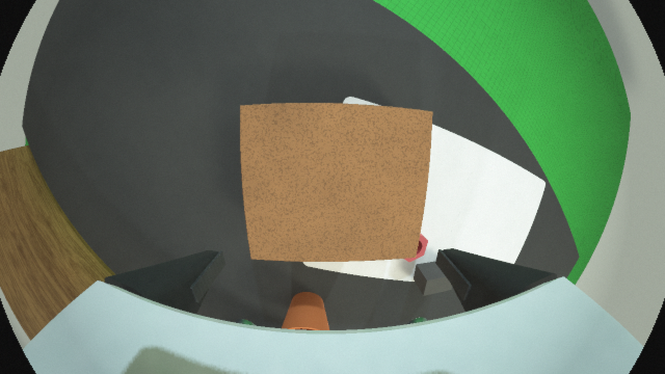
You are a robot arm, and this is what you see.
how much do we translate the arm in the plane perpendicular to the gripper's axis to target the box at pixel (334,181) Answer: 0.1 inches to the right / 0.6 inches up
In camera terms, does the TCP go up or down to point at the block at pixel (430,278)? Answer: down
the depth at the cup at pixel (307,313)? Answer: 9.6 inches
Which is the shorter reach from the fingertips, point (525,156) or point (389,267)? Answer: point (389,267)
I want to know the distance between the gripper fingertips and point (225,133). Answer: 8.5 inches
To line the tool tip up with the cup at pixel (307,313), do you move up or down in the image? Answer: down
